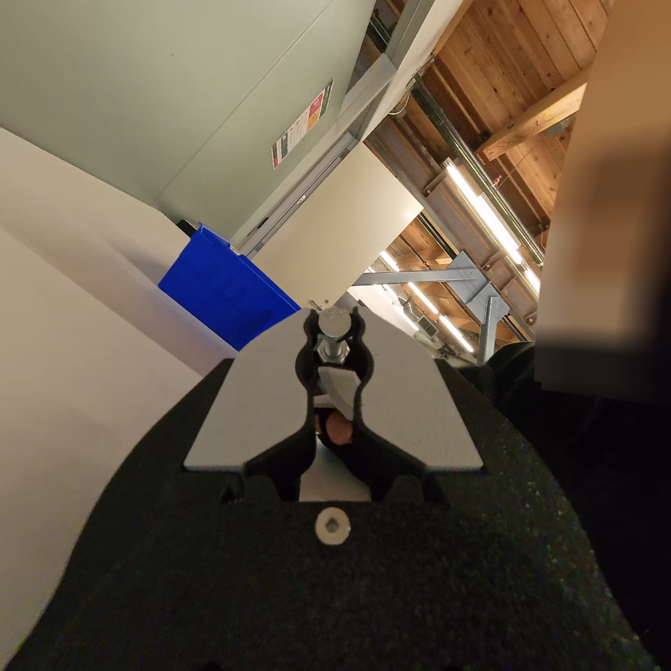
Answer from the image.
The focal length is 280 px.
| the spot at pixel (262, 297) vs the spot at pixel (453, 281) nearer | The spot at pixel (262, 297). |
| the spot at pixel (500, 286) z-depth | 386.1 cm. |
| viewer distance to the spot at pixel (18, 87) | 39.4 cm. |
| Distance (the spot at pixel (179, 372), the spot at pixel (527, 157)) | 380.9 cm. |
| 3D distance between the spot at pixel (500, 286) and the spot at pixel (18, 87) | 441.1 cm. |
| the spot at pixel (179, 372) depth (from camera) | 24.4 cm. |
| the spot at pixel (78, 89) distance to camera | 45.9 cm. |
| the spot at pixel (527, 157) z distance from camera | 285.3 cm. |
